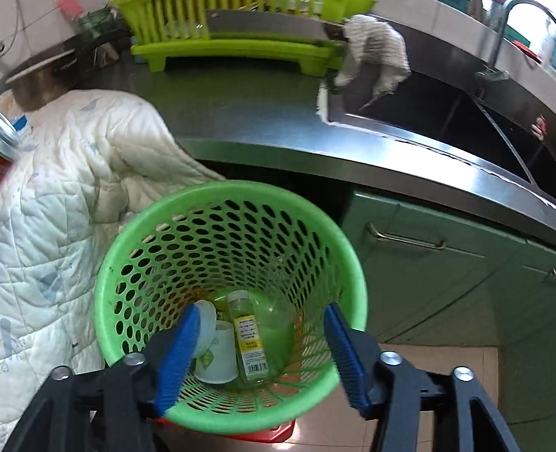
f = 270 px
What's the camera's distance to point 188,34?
About 0.353 metres.
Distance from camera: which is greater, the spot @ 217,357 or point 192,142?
The spot @ 217,357.
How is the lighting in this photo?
Fairly dim indoor light, with reflections on the counter
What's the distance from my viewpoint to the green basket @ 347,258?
About 0.262 metres.
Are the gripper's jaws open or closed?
The gripper is open, with a wide gap between its two jaws.
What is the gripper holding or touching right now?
The gripper does not appear to be holding anything.
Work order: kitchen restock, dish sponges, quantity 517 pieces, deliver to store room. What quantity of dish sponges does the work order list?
517 pieces
